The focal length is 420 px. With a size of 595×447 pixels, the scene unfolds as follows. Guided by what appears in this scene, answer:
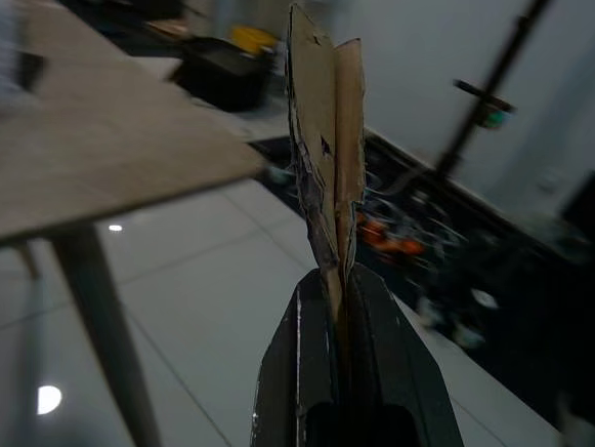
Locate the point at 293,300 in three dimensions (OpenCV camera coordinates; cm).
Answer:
(-0.1, 1.6, 8.6)

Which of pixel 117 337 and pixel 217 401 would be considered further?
pixel 217 401

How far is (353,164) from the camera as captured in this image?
118 mm

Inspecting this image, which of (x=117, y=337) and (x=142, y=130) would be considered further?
(x=117, y=337)

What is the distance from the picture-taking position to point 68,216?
0.804ft

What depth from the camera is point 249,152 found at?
1.156 ft

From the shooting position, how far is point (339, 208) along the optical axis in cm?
10.6

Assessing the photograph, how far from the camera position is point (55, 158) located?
11.09 inches

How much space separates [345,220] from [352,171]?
0.019 m

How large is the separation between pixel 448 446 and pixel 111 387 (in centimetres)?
53.1

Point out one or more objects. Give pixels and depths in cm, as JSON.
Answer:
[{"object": "brown cardboard scrap", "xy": [325, 154], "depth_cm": 11.4}]

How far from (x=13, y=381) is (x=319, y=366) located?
3.234ft

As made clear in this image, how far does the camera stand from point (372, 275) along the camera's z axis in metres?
0.096

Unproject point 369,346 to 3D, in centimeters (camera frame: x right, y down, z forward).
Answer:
(1.3, 2.2, 7.4)

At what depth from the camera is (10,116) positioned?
1.001 ft

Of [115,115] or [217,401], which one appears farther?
[217,401]

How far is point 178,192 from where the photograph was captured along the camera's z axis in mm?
291

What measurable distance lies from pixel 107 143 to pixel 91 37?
0.237 meters
